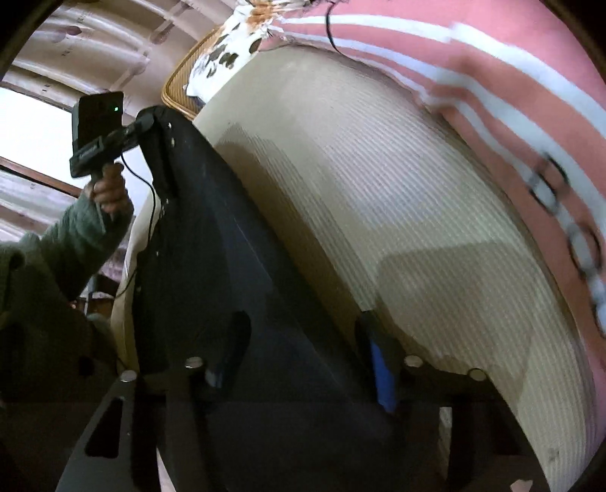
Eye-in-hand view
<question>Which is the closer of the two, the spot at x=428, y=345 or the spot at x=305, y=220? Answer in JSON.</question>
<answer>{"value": "spot at x=428, y=345"}</answer>
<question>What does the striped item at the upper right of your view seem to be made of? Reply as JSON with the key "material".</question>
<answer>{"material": "fabric"}</answer>
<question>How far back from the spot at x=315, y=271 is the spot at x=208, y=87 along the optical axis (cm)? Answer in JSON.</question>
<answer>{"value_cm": 34.6}</answer>
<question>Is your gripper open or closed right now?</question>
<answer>It's open.</answer>
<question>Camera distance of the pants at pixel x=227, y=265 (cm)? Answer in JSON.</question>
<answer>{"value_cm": 18.0}</answer>
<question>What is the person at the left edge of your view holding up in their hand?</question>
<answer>It is a black handheld device with a grip and a cable attached.</answer>
